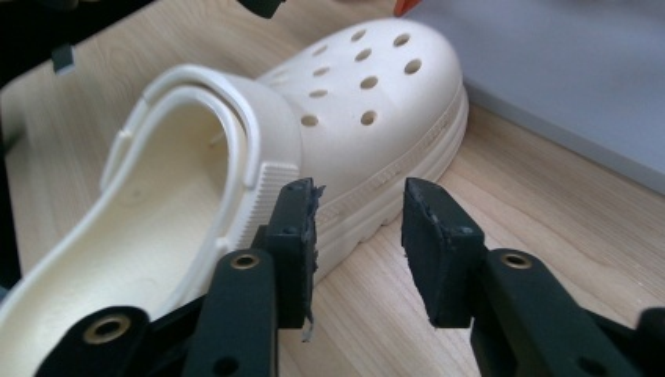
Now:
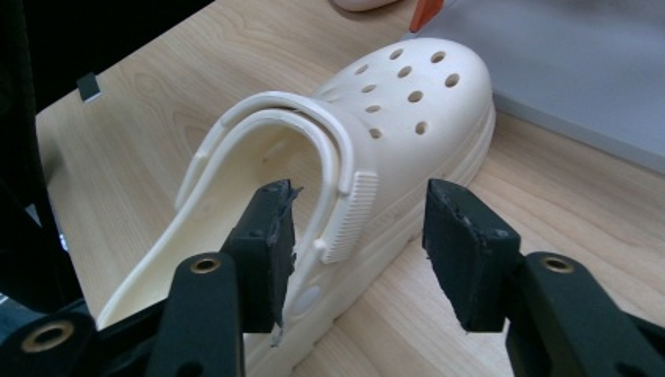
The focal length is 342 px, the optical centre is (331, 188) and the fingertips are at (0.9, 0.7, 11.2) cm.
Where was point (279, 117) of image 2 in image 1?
[195, 95]
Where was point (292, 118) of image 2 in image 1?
[206, 98]
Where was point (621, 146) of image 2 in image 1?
[605, 154]
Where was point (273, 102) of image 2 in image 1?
[190, 79]
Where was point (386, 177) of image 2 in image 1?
[319, 171]
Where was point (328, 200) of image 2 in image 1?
[233, 193]
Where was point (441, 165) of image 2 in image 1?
[394, 161]
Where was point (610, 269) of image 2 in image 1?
[577, 290]
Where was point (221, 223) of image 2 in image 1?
[158, 210]
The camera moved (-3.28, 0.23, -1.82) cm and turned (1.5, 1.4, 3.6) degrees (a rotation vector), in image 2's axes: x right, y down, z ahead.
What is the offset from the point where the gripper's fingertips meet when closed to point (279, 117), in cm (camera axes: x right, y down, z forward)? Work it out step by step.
In image 1: (195, 95)
Lens distortion: small
Without the rotation = (195, 95) rotated by (-1.5, -1.4, -3.6) degrees = (181, 113)
Shift in x = 181 − 279 = -98 px
Pixels from centre = 181 − 331 = -150 px
Depth = (focal length × move right − pixels from centre × move ahead) ÷ shift = (342 × (-3.28) − (-150) × (-1.82)) ÷ (-98) = (-1121.76 − 273) ÷ (-98) = -1394.76 ÷ (-98) = 14.2 cm
Right of the camera = (x − centre x) × depth ÷ focal length = (279 − 331) × 14.2 ÷ 342 = -2.2 cm
Down from the camera = (y − centre y) × depth ÷ focal length = (117 − 188) × 14.2 ÷ 342 = -2.9 cm
From the fingertips = (right, down, depth) − fingertips = (-2.2, -2.9, 14.2) − (0.9, 0.7, 11.2) = (-3.1, -3.6, 3.0) cm
Between the fingers? no
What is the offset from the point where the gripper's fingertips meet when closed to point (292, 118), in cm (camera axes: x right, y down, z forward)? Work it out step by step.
In image 1: (206, 98)
Lens distortion: small
Without the rotation = (206, 98) rotated by (-1.5, -1.4, -3.6) degrees = (192, 115)
Shift in x = 192 − 292 = -100 px
Pixels from centre = 192 − 331 = -139 px
Depth = (focal length × move right − pixels from centre × move ahead) ÷ shift = (342 × (-3.28) − (-139) × (-1.82)) ÷ (-100) = (-1121.76 − 252.98) ÷ (-100) = -1374.74 ÷ (-100) = 13.7 cm
Right of the camera = (x − centre x) × depth ÷ focal length = (292 − 331) × 13.7 ÷ 342 = -1.6 cm
Down from the camera = (y − centre y) × depth ÷ focal length = (118 − 188) × 13.7 ÷ 342 = -2.8 cm
From the fingertips = (right, down, depth) − fingertips = (-1.6, -2.8, 13.7) − (0.9, 0.7, 11.2) = (-2.5, -3.5, 2.5) cm
Between the fingers? no
